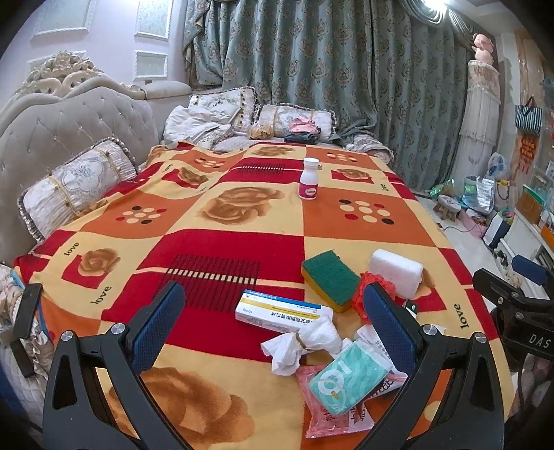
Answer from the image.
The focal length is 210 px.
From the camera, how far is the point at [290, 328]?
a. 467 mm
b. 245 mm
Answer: b
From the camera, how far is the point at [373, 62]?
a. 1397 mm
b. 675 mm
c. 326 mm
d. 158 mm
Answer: a
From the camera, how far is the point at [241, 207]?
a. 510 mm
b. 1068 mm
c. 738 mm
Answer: a
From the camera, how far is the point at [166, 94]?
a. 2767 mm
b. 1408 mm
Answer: b
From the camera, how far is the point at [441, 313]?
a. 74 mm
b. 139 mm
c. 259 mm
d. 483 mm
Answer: c
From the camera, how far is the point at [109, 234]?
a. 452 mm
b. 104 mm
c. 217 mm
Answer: a
